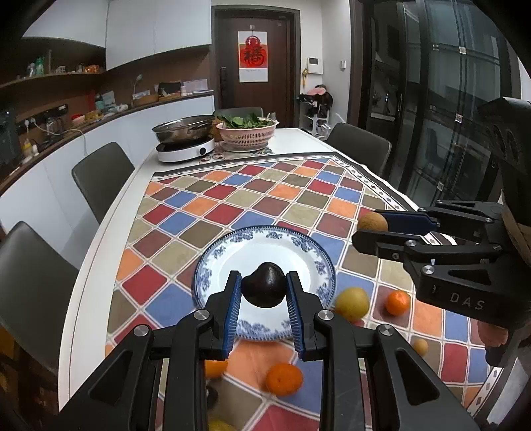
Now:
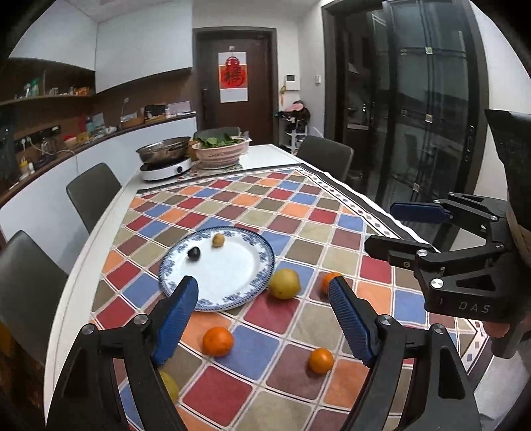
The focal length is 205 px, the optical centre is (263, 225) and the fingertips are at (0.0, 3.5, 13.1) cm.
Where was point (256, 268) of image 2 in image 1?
[315, 282]
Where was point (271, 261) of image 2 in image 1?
[331, 273]
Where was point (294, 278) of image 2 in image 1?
[364, 298]
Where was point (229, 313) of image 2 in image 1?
[290, 340]
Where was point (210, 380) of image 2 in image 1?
[273, 421]
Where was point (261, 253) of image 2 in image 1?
[318, 263]
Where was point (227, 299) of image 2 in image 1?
[287, 324]
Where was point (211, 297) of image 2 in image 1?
[266, 321]
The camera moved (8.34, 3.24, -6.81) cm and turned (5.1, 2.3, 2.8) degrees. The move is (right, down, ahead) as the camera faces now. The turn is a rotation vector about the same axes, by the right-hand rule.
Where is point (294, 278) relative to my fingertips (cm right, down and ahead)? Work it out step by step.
Match in image 1: (364, 298)
Lens distortion: too large to triangulate
Estimated depth ≈ 29.3 cm
Right of the camera ≈ 4.6 cm
Down from the camera ≈ 7.9 cm
From the fingertips = (right, down, depth) − fingertips = (4.6, 7.9, 29.3) − (0.0, 3.5, 13.1) = (4.6, 4.4, 16.2) cm
If I closed now, would that point be between the fingertips? no
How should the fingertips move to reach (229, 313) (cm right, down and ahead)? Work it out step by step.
Match in image 1: (290, 340)
Lens distortion: too large to triangulate
Estimated depth ≈ 28.7 cm
Right of the camera ≈ -5.1 cm
Down from the camera ≈ 13.3 cm
From the fingertips = (right, down, depth) − fingertips = (-5.1, 13.3, 28.7) − (0.0, 3.5, 13.1) = (-5.1, 9.8, 15.6) cm
If I closed now, would that point be between the fingertips? no
